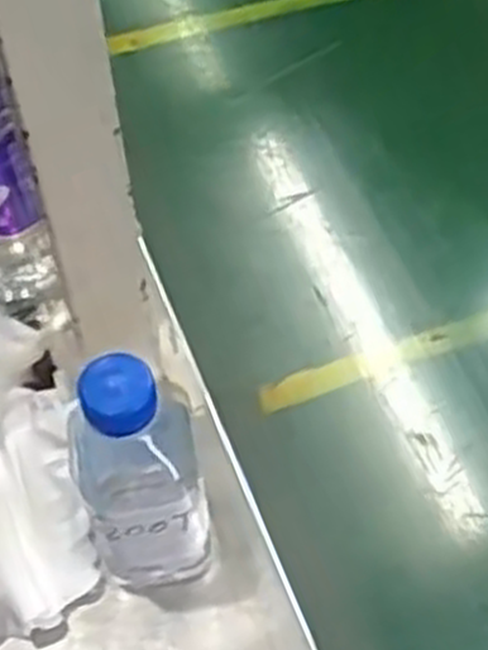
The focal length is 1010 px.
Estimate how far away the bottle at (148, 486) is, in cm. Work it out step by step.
Endpoints: (112, 351), (162, 588)
Real span ≈ 11.6 cm
Span in the image = sqrt((162 - 112)^2 + (588 - 351)^2) = 242 px
Distance from the camera = focal length * real span / span in the image = 1010 * 11.6 / 242 = 48.4 cm
